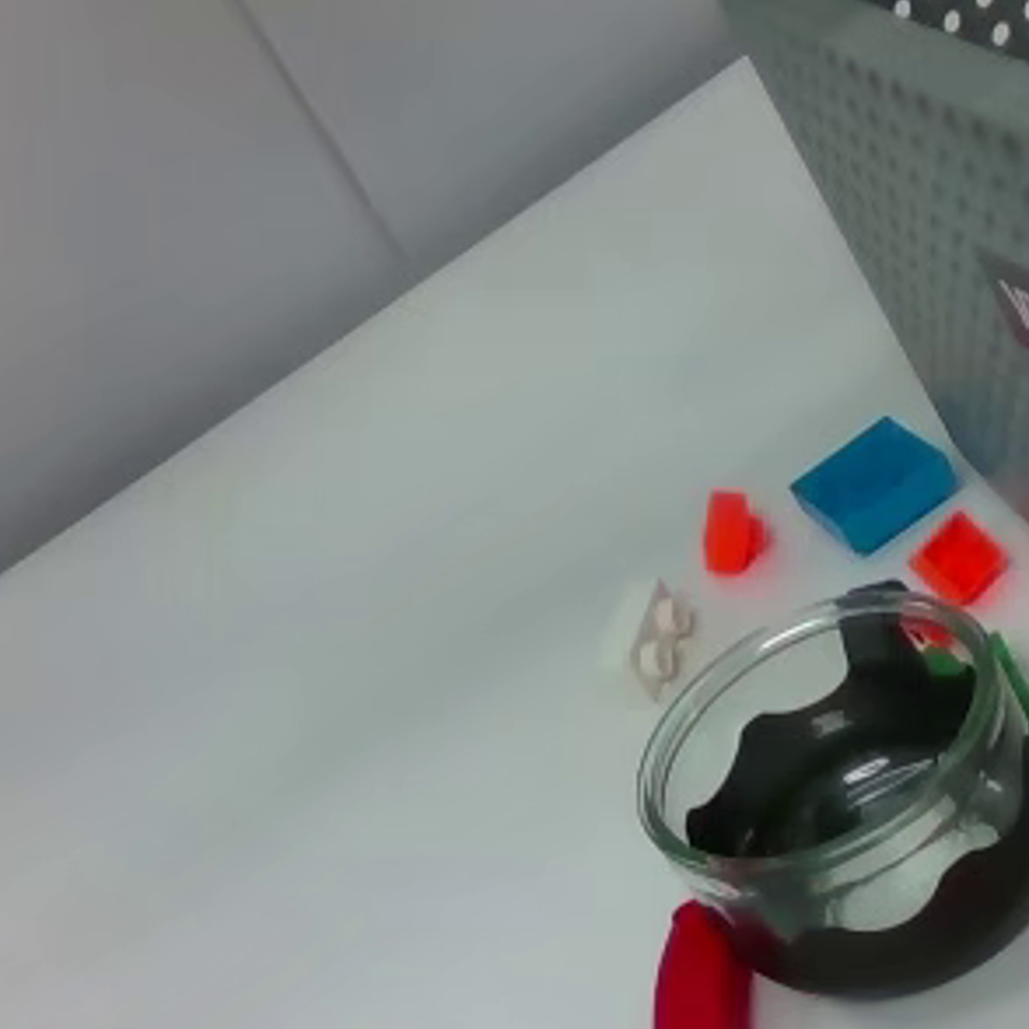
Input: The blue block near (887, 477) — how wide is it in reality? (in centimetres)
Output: about 3.4 centimetres
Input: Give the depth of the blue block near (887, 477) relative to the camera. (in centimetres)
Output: about 52.7 centimetres
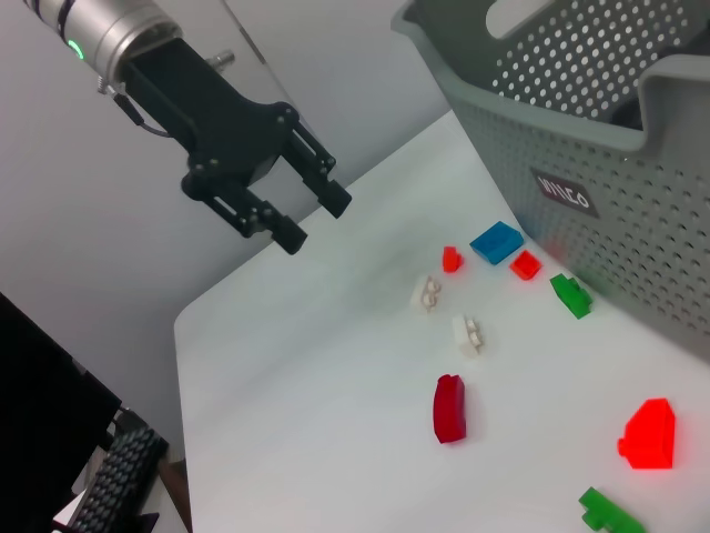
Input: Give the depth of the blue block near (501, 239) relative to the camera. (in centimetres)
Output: about 52.9 centimetres
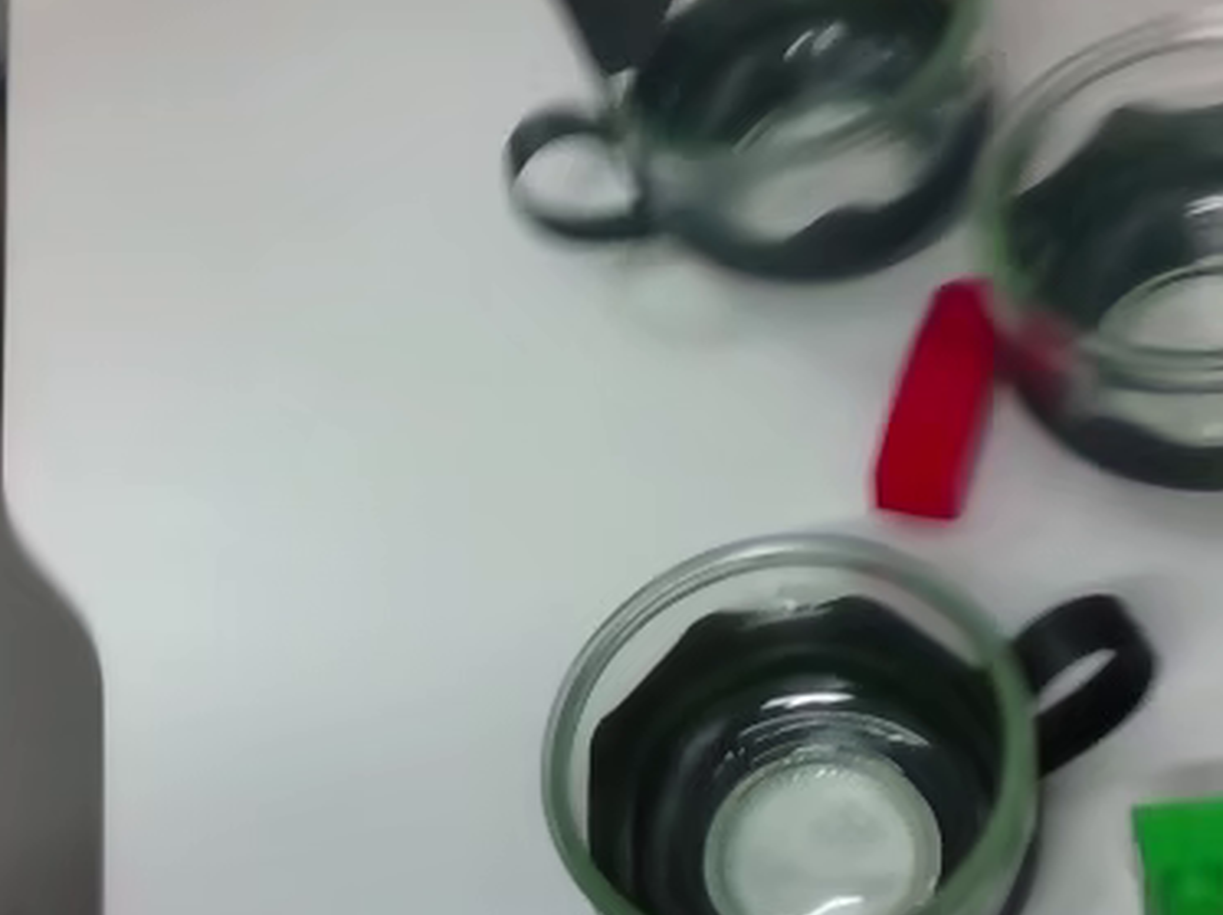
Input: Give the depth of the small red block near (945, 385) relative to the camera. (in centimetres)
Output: about 36.3 centimetres
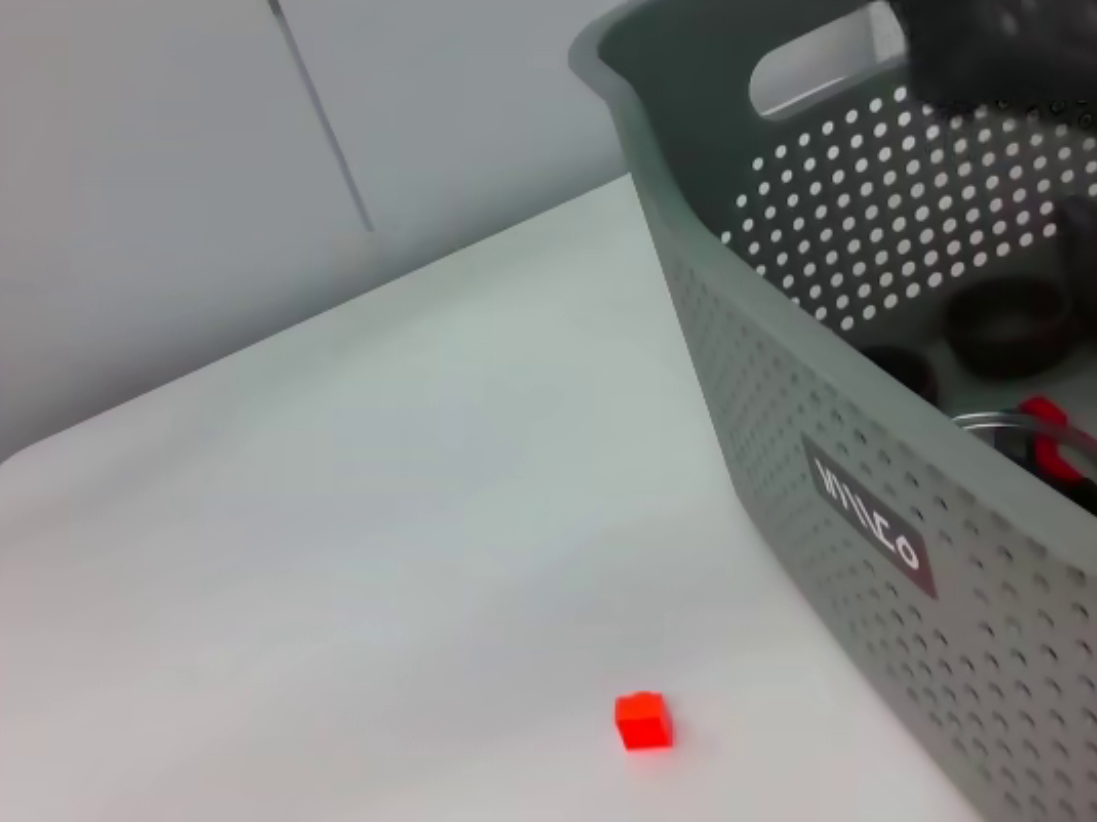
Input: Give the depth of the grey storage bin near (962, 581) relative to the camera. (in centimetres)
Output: about 27.7 centimetres
